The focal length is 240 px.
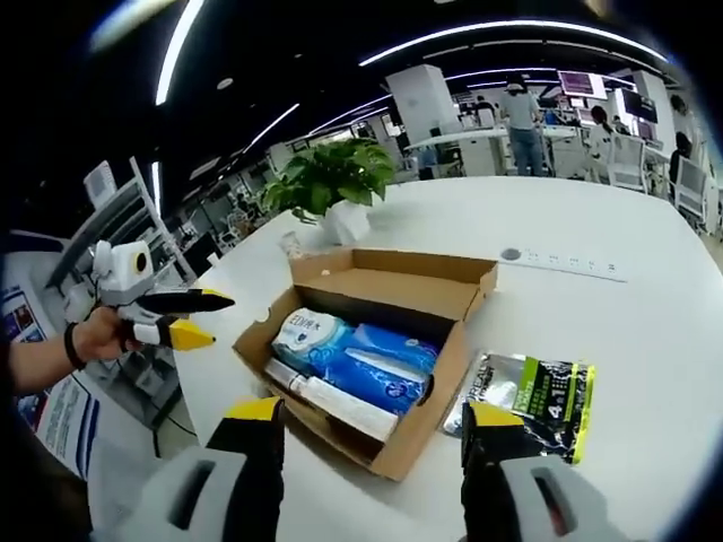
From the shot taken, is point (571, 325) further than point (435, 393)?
Yes

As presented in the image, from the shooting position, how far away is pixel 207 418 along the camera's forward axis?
1.048 feet

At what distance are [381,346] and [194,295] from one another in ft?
0.804

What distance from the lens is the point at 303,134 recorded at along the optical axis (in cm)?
508.8

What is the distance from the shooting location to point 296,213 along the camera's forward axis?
71.8cm

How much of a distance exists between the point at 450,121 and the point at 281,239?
5028 millimetres

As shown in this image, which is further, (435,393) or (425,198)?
(425,198)

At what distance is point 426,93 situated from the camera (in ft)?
11.564

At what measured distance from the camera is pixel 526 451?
0.159 feet

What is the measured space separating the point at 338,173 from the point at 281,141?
6227 millimetres

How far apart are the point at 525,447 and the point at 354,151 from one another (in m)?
0.647

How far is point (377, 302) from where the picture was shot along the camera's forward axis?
280mm

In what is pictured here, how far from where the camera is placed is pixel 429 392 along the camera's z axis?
0.596 feet

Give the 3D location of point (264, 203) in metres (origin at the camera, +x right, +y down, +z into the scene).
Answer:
(-0.298, -0.245, 0.585)

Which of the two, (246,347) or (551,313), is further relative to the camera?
(246,347)

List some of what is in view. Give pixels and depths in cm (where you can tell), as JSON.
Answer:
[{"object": "brown cardboard shoe box", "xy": [443, 382], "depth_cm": 19.9}, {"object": "round white table", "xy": [634, 317]}, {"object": "green-and-silver soft pouch", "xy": [531, 394], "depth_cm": 19.9}]

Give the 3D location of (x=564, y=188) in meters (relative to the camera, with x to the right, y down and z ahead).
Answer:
(0.641, -0.346, 0.543)

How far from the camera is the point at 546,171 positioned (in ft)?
6.314
